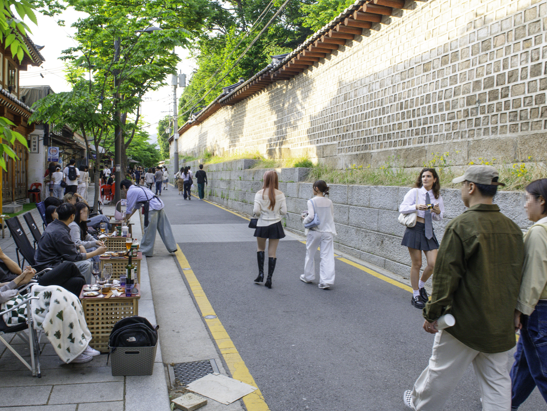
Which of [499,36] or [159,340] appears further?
[499,36]

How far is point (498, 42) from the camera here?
777cm

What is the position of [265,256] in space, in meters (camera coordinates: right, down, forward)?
(-0.16, 1.02, 9.54)

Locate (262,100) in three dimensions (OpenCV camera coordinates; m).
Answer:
(-0.45, -4.43, 19.97)

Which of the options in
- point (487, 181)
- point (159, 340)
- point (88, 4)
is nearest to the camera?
point (487, 181)

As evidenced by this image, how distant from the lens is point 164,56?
16.1 meters

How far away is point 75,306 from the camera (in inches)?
155

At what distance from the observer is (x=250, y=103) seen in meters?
21.8

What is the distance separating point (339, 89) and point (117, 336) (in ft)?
35.3

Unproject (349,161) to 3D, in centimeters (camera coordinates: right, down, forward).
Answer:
(196, -114, 1225)

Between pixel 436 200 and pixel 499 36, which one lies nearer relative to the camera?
pixel 436 200

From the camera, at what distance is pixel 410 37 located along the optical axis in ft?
33.1

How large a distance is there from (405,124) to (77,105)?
23.0ft

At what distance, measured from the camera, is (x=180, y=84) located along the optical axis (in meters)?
43.6

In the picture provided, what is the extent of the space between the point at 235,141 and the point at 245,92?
4033 mm

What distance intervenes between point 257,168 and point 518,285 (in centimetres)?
1440

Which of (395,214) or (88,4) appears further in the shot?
(88,4)

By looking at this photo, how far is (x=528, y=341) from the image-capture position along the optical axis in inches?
127

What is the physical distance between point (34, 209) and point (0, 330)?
15.4 m

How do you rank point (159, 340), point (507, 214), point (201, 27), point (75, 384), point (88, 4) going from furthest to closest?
point (201, 27) > point (88, 4) > point (507, 214) > point (159, 340) > point (75, 384)

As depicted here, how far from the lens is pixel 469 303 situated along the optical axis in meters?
3.00

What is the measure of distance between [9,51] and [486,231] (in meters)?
22.2

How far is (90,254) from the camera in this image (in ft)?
18.9
